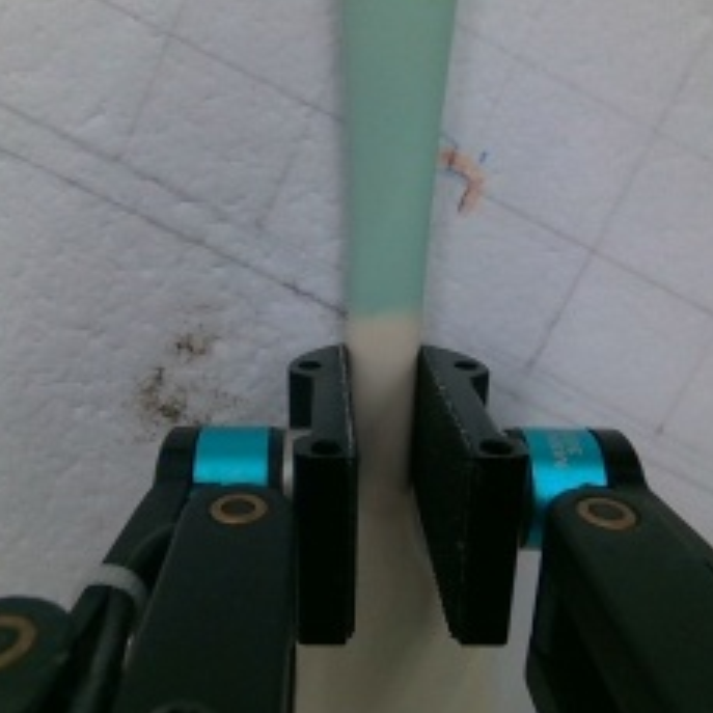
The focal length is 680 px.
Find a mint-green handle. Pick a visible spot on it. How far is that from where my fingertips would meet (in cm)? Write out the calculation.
Where the fingertips would meet: pixel (375, 415), depth ≈ 11.4 cm
Mint-green handle: pixel (384, 191), depth ≈ 9.2 cm
Ahead = object depth - fingertip depth = 9.2 - 11.4 = -2.2 cm
Right of the fingertips ≈ -0.1 cm
Down from the fingertips ≈ -3.2 cm
Distance = sqrt(ahead^2 + right^2 + down^2) = sqrt((-2.2)^2 + (-0.1)^2 + (-3.2)^2) = 3.9 cm
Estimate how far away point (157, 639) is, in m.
0.054
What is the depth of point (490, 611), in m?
0.076
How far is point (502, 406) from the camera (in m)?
0.108
